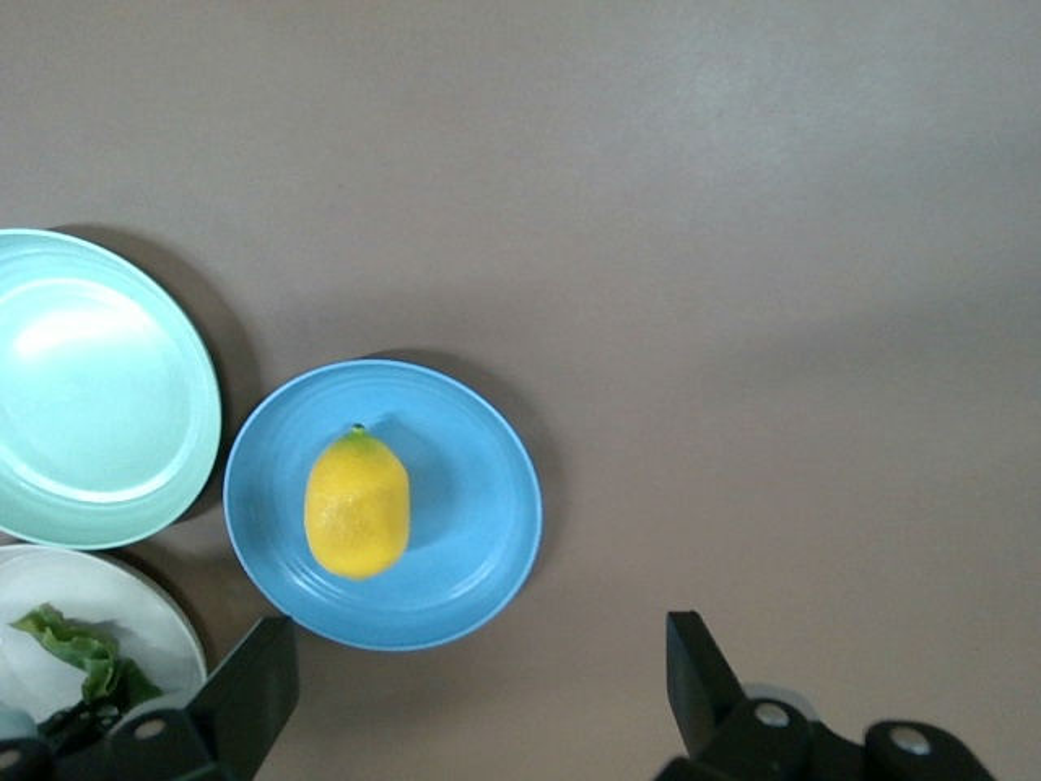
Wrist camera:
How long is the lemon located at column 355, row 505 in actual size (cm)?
~9.0 centimetres
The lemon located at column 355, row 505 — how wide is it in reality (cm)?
~5.9 centimetres
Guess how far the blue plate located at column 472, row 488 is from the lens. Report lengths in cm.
~39.9 centimetres
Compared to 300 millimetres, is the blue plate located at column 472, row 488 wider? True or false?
false
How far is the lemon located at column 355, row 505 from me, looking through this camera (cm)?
~34.9 centimetres
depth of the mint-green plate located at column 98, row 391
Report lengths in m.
~0.389 metres
